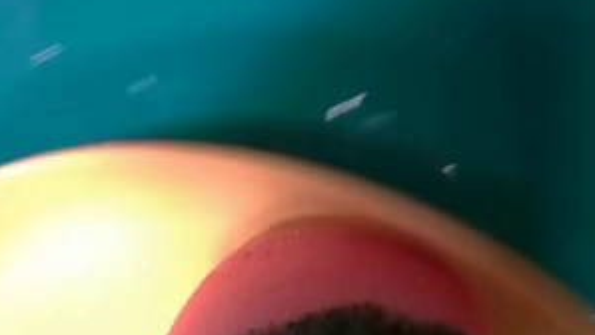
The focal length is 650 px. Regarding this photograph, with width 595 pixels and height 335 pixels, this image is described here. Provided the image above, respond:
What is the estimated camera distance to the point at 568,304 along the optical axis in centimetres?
9.4

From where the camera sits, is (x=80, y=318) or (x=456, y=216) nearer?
(x=456, y=216)

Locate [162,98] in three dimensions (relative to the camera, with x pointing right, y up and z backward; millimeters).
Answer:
(-22, 11, -113)

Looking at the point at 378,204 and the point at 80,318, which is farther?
the point at 80,318

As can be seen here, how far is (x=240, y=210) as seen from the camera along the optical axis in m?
0.11

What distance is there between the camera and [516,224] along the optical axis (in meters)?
0.10

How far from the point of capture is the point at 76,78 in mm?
118

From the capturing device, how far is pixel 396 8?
99mm

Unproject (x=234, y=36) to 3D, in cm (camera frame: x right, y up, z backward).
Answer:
(-1.0, 2.1, -10.8)

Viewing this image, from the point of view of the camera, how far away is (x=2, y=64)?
0.12 m

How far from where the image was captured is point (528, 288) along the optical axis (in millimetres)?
96

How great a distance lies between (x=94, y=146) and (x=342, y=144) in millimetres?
45

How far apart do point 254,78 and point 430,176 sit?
0.106 ft

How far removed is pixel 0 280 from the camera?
4.98 inches

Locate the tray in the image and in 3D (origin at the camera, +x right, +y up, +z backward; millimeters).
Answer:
(566,60), at (38, 15, -91)

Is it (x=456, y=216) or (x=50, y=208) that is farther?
(x=50, y=208)

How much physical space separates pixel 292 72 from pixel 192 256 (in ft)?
0.12

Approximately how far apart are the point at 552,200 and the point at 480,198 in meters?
0.01
